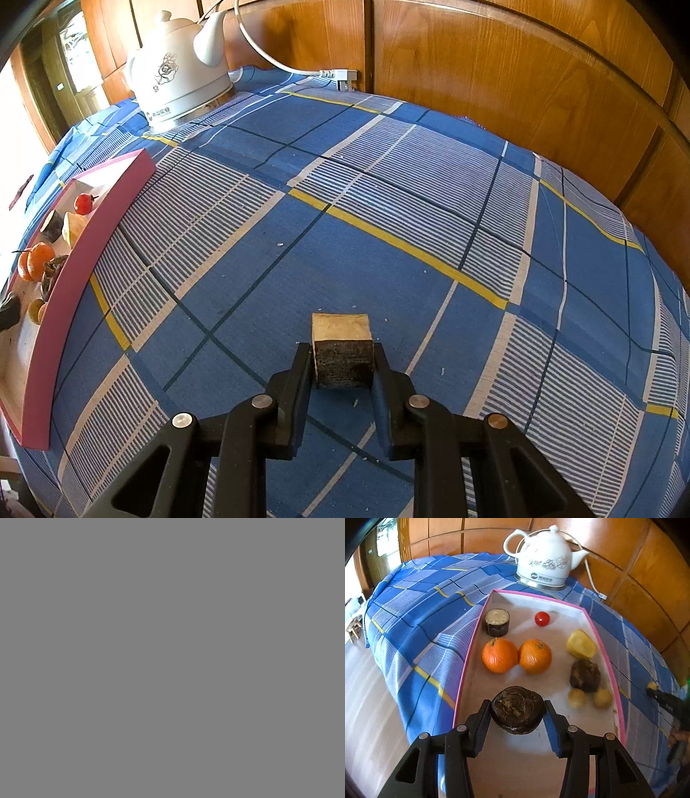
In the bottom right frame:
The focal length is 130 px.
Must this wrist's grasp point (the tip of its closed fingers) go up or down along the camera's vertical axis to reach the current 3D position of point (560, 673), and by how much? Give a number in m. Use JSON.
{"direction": "up", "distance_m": 0.028}

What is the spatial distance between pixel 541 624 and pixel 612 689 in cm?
14.8

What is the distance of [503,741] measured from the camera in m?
0.119

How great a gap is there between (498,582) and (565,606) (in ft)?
0.592

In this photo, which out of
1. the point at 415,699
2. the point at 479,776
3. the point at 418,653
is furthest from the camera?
the point at 418,653

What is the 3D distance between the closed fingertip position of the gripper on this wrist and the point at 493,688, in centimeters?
3.3

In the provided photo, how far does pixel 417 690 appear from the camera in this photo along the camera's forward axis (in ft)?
0.436

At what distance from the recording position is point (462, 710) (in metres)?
0.115

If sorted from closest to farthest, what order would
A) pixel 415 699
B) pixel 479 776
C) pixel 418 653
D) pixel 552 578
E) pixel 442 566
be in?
pixel 479 776, pixel 415 699, pixel 418 653, pixel 552 578, pixel 442 566

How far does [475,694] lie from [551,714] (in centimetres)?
8.6

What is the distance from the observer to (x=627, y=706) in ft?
0.550

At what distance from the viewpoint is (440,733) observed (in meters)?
0.101

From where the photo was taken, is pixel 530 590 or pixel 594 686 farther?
pixel 530 590

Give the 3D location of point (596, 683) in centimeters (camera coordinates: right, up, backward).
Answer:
(10.1, -1.9, -14.6)

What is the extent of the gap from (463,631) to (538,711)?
0.138m

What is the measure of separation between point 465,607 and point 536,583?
202mm

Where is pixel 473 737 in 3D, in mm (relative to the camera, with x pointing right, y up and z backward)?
(-26, -41, -69)

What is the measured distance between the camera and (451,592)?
0.242 metres

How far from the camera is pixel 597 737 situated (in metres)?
0.066

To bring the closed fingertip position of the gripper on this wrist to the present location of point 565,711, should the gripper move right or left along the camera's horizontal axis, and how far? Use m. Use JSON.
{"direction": "right", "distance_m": 0.058}

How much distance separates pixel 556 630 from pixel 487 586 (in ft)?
0.629

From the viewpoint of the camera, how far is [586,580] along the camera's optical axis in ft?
1.214

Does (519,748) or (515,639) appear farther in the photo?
(515,639)

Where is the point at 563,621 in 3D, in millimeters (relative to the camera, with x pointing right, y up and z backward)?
(90, 91, -234)

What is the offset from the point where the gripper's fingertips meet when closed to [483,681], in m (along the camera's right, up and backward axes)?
(-0.038, 0.020, -0.019)

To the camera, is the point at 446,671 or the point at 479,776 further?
the point at 446,671

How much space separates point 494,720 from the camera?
105 mm
